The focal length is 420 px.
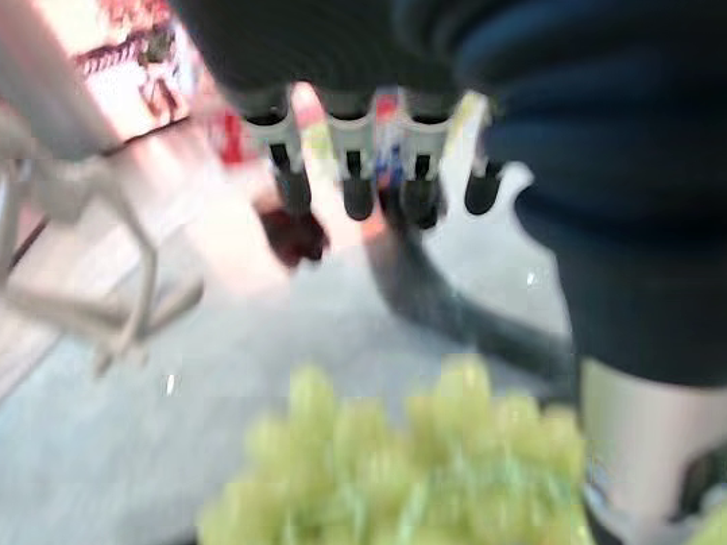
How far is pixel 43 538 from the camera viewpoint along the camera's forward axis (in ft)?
0.777

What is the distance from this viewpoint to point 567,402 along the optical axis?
0.204 meters

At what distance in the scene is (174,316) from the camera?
15.03 inches

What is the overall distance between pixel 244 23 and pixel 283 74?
0.046 feet

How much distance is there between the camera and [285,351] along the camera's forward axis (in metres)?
0.304

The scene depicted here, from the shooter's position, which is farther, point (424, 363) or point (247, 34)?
point (424, 363)

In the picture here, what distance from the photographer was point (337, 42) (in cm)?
7.7

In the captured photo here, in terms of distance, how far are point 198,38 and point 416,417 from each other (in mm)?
130

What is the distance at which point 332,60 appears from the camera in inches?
3.20

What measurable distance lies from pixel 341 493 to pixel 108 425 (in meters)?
0.234

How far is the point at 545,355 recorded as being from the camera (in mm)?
233

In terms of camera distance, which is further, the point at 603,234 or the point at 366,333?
the point at 366,333

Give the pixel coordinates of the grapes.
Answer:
(417, 506)

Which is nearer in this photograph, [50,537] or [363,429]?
[363,429]

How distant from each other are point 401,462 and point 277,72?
12.1 centimetres

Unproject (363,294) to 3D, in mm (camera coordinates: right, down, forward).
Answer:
(0, 18, 329)

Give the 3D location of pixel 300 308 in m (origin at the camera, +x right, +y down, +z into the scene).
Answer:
(-0.052, 0.030, 0.341)

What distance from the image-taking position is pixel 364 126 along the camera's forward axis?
129 mm
